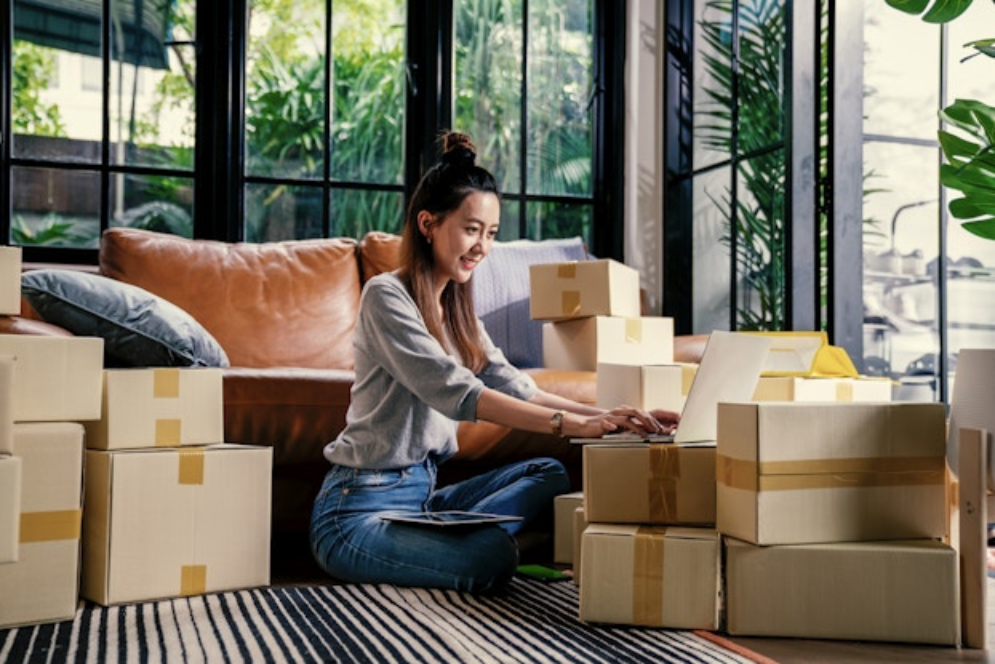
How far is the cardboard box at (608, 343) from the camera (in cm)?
302.1
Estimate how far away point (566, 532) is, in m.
2.447
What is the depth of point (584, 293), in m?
3.033
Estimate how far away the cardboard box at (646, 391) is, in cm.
242.8
